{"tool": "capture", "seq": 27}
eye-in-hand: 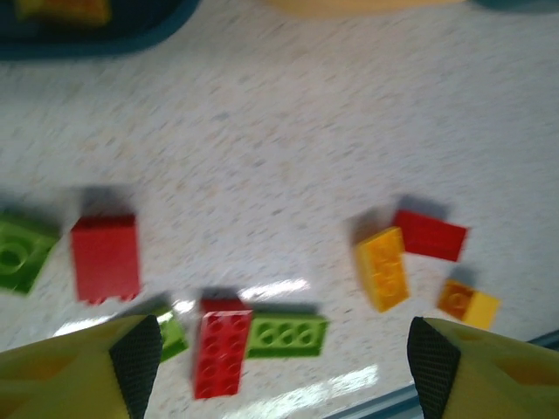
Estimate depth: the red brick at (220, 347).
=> roughly 21.9 centimetres
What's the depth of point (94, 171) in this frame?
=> roughly 19.2 centimetres
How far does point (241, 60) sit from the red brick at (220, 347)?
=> roughly 18.3 centimetres
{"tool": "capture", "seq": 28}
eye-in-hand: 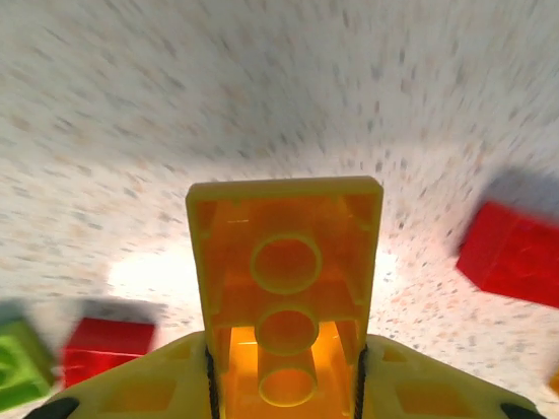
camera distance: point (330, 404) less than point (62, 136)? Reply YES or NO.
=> YES
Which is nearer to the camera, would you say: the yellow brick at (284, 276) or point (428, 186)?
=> the yellow brick at (284, 276)
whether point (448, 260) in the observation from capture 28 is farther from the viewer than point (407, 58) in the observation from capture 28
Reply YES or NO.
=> YES
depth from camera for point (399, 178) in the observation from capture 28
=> roughly 15.4 centimetres
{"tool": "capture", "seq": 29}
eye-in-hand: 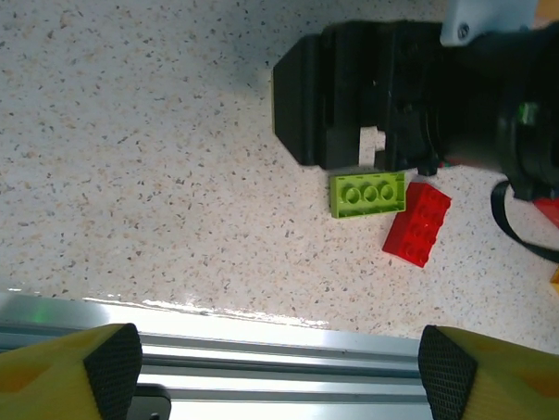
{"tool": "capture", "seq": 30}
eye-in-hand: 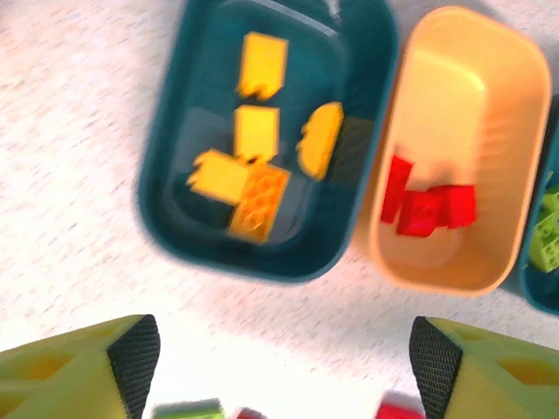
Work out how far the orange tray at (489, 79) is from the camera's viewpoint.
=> roughly 35.8 centimetres
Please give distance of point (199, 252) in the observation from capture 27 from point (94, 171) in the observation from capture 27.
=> roughly 8.0 centimetres
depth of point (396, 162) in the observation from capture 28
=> roughly 15.2 centimetres
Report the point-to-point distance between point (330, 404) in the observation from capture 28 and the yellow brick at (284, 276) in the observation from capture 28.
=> roughly 3.2 centimetres
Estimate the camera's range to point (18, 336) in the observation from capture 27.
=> roughly 19.3 centimetres
